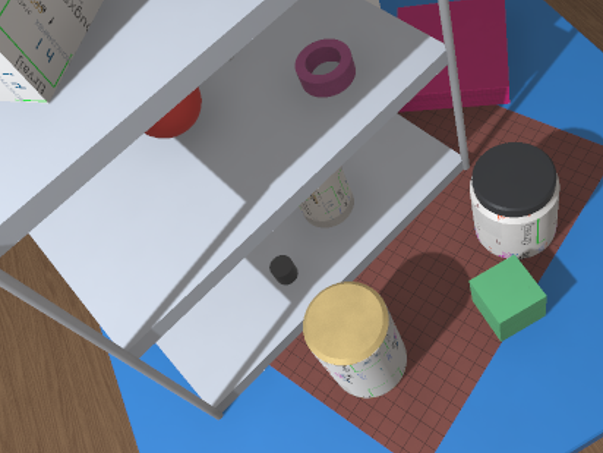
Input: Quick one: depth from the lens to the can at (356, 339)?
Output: 554 mm
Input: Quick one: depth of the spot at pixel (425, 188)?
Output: 710 mm
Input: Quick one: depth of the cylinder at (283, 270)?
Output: 687 mm
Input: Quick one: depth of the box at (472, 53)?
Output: 763 mm
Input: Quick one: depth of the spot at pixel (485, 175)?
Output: 605 mm
